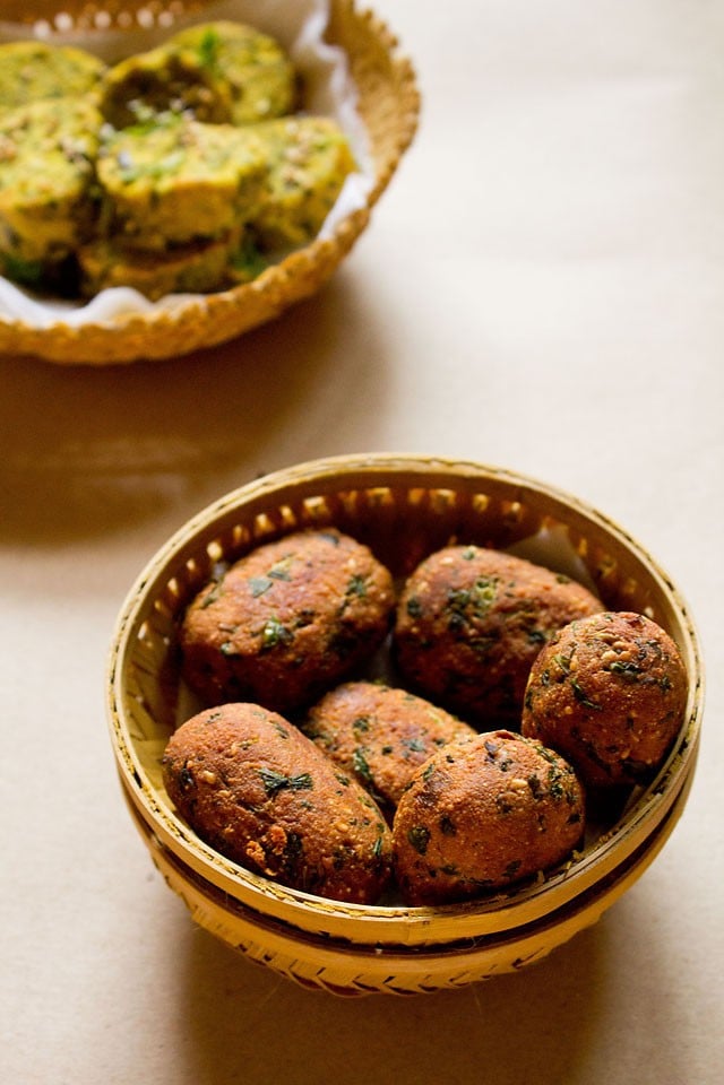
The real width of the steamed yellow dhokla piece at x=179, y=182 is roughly 2.2 inches.
